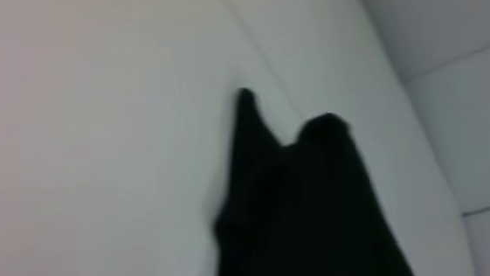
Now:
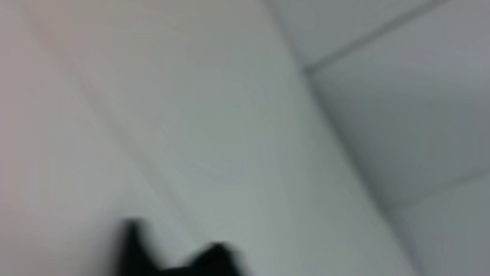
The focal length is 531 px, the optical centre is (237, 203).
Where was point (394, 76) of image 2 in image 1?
out of view
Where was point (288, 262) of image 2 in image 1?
[329, 92]
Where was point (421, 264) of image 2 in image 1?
[438, 138]
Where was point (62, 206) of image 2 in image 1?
out of view
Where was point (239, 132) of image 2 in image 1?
out of view
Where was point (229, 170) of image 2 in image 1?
out of view
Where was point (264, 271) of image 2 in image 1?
[309, 90]
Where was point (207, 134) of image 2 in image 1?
out of view
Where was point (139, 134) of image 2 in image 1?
out of view
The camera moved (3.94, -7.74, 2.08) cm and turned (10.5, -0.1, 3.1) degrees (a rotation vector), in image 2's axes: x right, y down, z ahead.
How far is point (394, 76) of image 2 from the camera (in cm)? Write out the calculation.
Match in image 1: out of view, so can't triangulate
Depth ≈ 88.9 cm
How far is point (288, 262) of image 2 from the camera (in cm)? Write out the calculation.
Match in image 1: (329, 92)
Lens distortion: small
Without the rotation = (329, 92) rotated by (-10.5, 0.1, -3.1) degrees = (325, 186)
Disparity in y = 186 - 262 = -76 px
Pixels from centre = 186 - 203 = -17 px
Depth = (focal length * move down - pixels from centre * move ahead) / disparity = (531 * (-7.74) - (-17) * 2.08) / (-76) = (-4109.94 - (-35.36)) / (-76) = -4074.58 / (-76) = 53.6 cm
